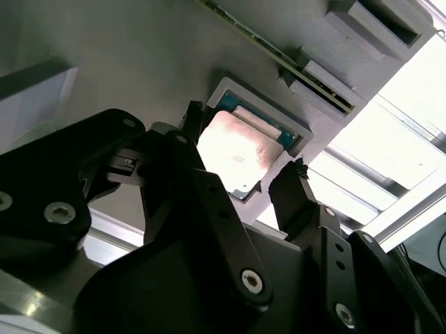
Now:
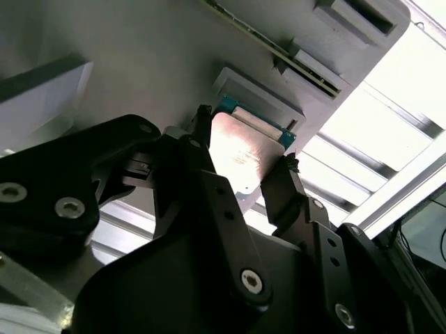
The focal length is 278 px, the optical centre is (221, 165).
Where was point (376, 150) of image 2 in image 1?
[387, 167]
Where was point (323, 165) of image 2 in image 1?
[329, 182]
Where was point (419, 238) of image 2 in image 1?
[417, 243]
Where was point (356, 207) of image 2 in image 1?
[362, 225]
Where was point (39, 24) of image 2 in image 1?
[16, 24]
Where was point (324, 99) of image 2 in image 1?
[335, 116]
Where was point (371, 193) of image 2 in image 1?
[379, 212]
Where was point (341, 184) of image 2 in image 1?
[348, 202]
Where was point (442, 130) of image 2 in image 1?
out of view
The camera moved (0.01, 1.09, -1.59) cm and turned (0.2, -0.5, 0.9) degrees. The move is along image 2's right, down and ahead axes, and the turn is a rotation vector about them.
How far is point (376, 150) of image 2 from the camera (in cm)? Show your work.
In image 1: (387, 167)
Lens distortion: small
Corrected for the turn = (387, 167) rotated by (-0.2, 0.5, -0.9) degrees = (390, 165)
Parallax in y = 165 - 150 = 15 px
Pixels from centre = 165 - 165 = 0 px
Depth = (focal length · move down - pixels from centre · move ahead) / parallax = (278 · 1.09 - 0 · (-1.59)) / 15 = (303.02 - 0) / 15 = 303.02 / 15 = 20.2 cm
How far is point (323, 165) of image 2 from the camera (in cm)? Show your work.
In image 1: (329, 182)
Lens distortion: small
Corrected for the turn = (329, 182) rotated by (-0.2, 0.5, -0.9) degrees = (332, 181)
Parallax in y = 181 - 165 = 16 px
Pixels from centre = 181 - 165 = 16 px
Depth = (focal length · move down - pixels from centre · move ahead) / parallax = (278 · 1.09 - 16 · (-1.59)) / 16 = (303.02 - (-25.44)) / 16 = 328.46 / 16 = 20.5 cm
